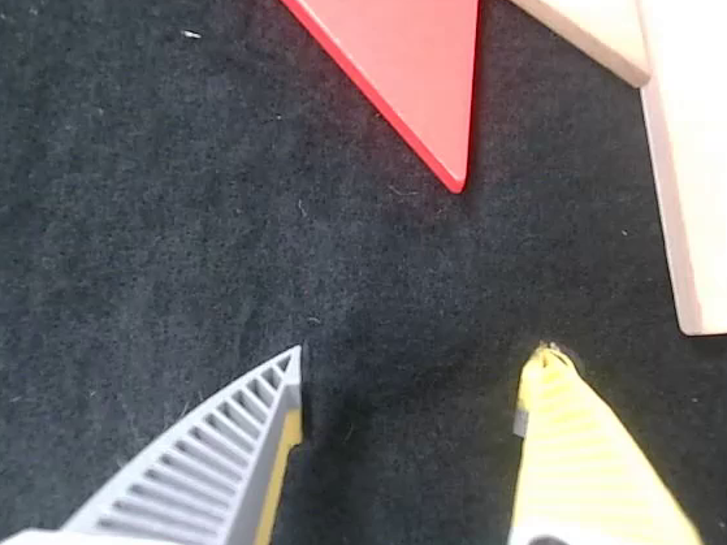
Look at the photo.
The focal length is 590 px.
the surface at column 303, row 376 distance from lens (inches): 5.4
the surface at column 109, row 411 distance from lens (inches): 5.3
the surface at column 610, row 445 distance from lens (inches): 3.8
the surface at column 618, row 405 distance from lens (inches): 5.4
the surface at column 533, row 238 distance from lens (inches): 5.6
